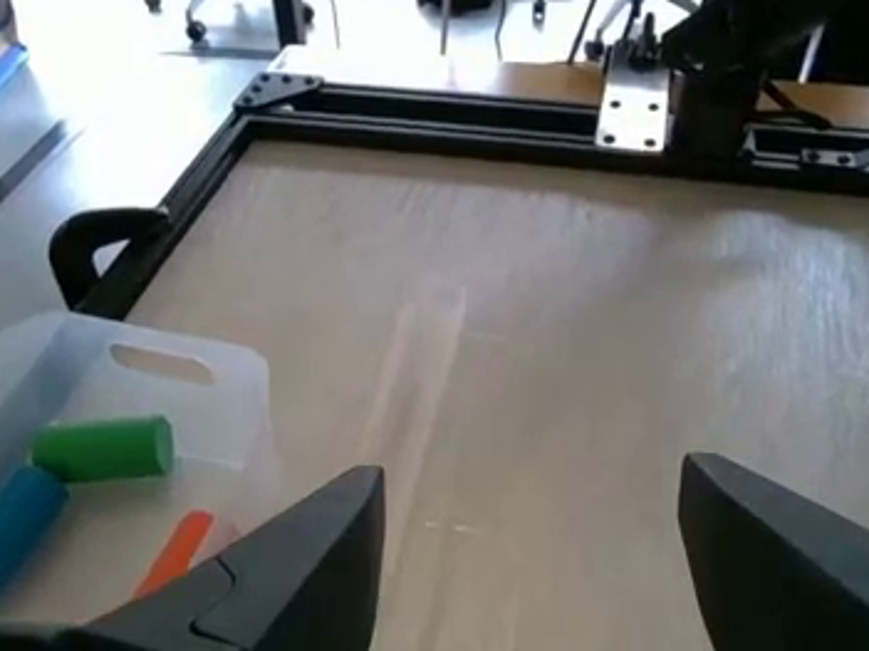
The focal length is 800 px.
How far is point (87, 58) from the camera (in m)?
2.758
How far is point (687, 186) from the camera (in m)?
0.587
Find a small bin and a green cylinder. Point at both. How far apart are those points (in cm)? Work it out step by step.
Small bin: pixel (70, 370), depth ≈ 39.6 cm
Green cylinder: pixel (97, 449), depth ≈ 38.7 cm
Difference across the image ≈ 4.2 cm
Depth difference = 39.6 − 38.7 = 0.9 cm
Distance = √(difference across the image² + depth difference²) = √(4.2² + 0.9²) = 4.3 cm
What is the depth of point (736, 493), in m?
0.090
